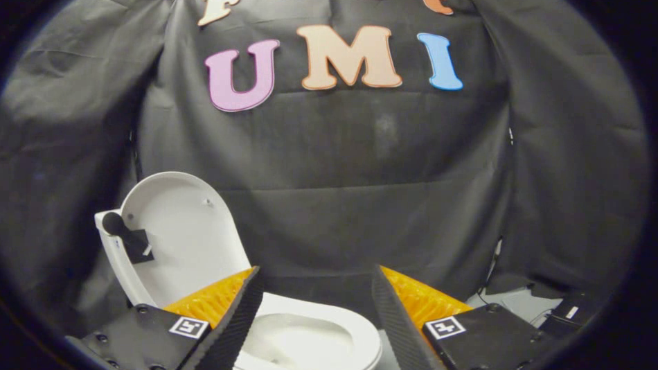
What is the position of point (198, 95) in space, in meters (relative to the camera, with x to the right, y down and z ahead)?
(-0.519, -0.406, 0.731)

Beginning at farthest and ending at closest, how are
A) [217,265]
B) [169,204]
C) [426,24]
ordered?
[426,24]
[217,265]
[169,204]

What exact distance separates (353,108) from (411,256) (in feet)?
2.207

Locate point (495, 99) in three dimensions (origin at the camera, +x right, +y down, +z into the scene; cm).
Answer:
(78.0, -45.4, 77.4)

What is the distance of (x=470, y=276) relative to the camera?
2.708 feet

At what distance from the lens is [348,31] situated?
0.682m

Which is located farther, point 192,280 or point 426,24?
point 426,24

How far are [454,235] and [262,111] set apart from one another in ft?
3.060

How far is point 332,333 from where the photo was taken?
0.429 metres

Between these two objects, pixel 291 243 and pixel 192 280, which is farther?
pixel 291 243

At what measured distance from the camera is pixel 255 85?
716mm

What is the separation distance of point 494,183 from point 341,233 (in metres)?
0.712

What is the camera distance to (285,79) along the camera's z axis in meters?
0.708

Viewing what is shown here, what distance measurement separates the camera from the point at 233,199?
0.762 m

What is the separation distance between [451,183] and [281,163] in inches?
26.29

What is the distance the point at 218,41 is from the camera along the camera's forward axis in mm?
697

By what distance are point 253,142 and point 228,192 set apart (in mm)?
227

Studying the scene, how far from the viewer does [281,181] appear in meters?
0.778

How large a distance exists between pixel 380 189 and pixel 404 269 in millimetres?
383

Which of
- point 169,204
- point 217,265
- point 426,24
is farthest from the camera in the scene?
point 426,24

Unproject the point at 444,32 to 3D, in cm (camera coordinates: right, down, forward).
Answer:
(53.4, -79.9, 70.3)

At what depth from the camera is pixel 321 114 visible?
74.6 centimetres

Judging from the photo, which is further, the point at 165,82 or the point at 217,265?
the point at 165,82
